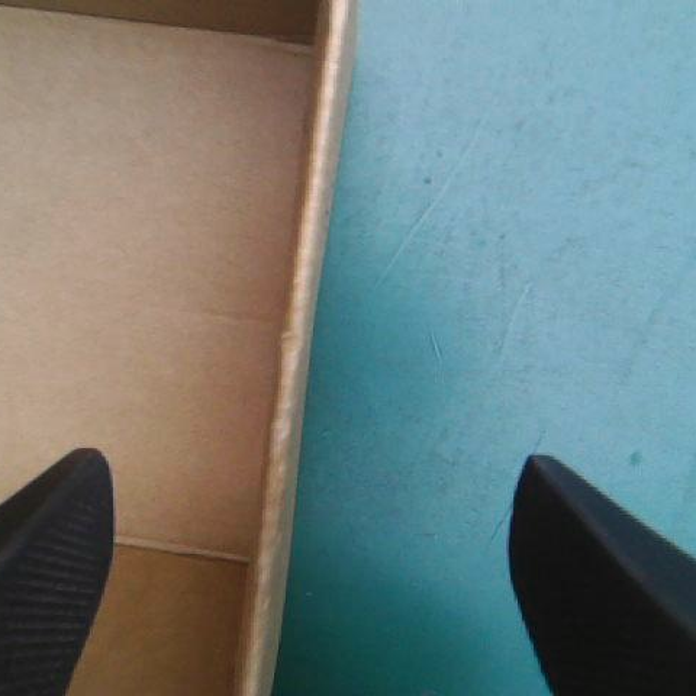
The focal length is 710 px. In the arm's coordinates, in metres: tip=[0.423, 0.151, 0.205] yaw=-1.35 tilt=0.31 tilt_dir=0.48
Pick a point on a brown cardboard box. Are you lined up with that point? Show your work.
Brown cardboard box: pixel (89, 195)
Spot straight below the gripper: (336, 386)
Offset right in the image ≈ -0.085 m
Offset up in the image ≈ 0.064 m
Image right, in the arm's axes = (cos(yaw), sin(yaw)) = (cos(-1.35), sin(-1.35)) = (0.219, -0.976)
Image up, in the arm's axes = (-sin(yaw), cos(yaw)) = (0.976, 0.219)
Move = offset right * image right + offset up * image up = -0.085 * (0.219, -0.976) + 0.064 * (0.976, 0.219) = (0.044, 0.097) m
New position = tip + move = (0.423, 0.151) + (0.044, 0.097) = (0.467, 0.248) m
Distance to move = sqrt(0.044^2 + 0.097^2) = 0.107 m
Lined up (within 0.02 m)? 0.107 >= 0.02, so no
